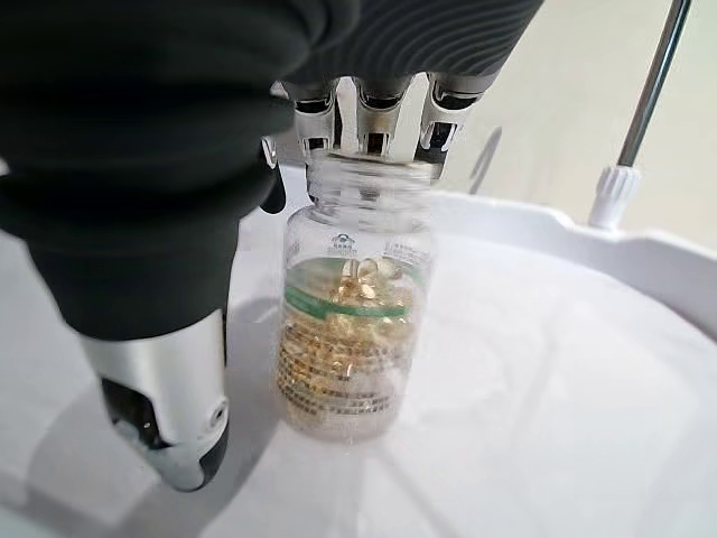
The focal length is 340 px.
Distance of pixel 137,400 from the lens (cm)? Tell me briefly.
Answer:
Maybe 5.6 cm.
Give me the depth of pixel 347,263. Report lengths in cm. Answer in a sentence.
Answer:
It's roughly 10.4 cm from the lens.
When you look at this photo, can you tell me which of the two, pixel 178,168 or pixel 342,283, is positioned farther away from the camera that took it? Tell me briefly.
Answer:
pixel 342,283
